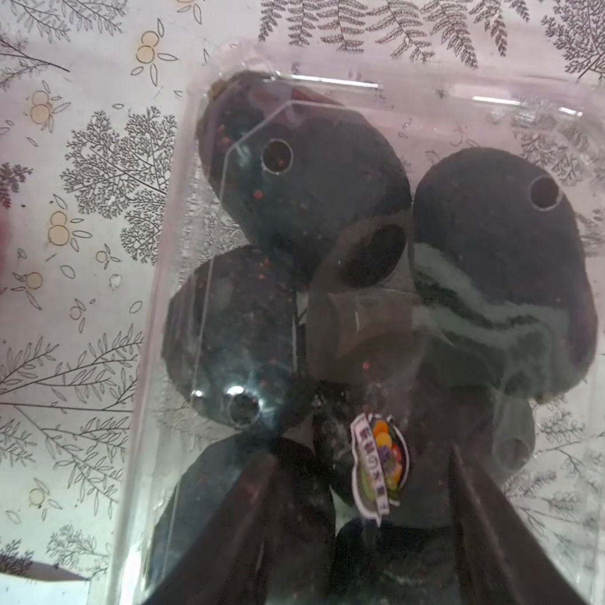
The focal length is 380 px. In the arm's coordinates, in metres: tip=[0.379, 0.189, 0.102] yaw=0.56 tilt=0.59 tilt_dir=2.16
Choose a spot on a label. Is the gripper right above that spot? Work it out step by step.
Label: at (379, 472)
Where the gripper would land: (362, 472)
Gap right in the image ≈ 0.004 m
Gap up in the image ≈ 0.000 m
Image right, in the arm's axes = (cos(yaw), sin(yaw)) = (cos(0.56), sin(0.56)) = (0.847, 0.531)
Image up, in the arm's axes = (-sin(yaw), cos(yaw)) = (-0.531, 0.847)
Move = gap right · image right + gap up · image up = 0.004 · (0.847, 0.531) + 0.000 · (-0.531, 0.847) = (0.003, 0.002) m
Goal = tip + move = (0.379, 0.189) + (0.003, 0.002) = (0.382, 0.191) m
Distance to move = √(0.003² + 0.002²) = 0.004 m
Lined up (within 0.02 m)? 0.004 < 0.02, so yes
